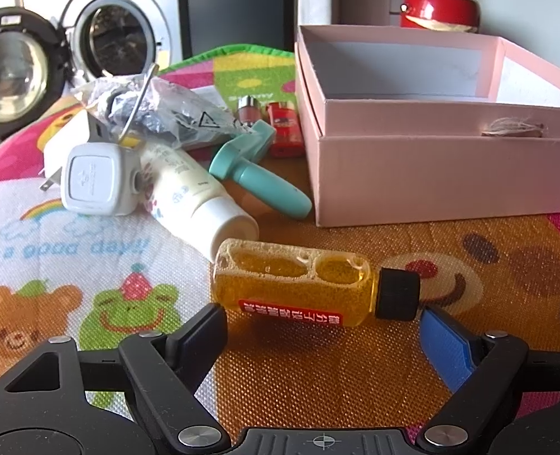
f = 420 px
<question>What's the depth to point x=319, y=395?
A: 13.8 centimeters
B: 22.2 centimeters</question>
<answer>A</answer>
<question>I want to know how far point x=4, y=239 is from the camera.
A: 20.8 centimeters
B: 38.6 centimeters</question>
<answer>A</answer>
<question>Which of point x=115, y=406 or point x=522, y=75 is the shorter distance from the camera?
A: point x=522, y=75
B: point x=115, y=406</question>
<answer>B</answer>
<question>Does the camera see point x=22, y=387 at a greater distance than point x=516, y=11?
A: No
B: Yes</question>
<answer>A</answer>
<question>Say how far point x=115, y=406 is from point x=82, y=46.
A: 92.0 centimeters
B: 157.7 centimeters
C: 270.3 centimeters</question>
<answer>B</answer>
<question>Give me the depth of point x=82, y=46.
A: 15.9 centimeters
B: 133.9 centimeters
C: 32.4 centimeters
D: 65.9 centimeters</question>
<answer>B</answer>
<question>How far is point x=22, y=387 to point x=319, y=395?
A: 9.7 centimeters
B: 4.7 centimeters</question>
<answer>A</answer>
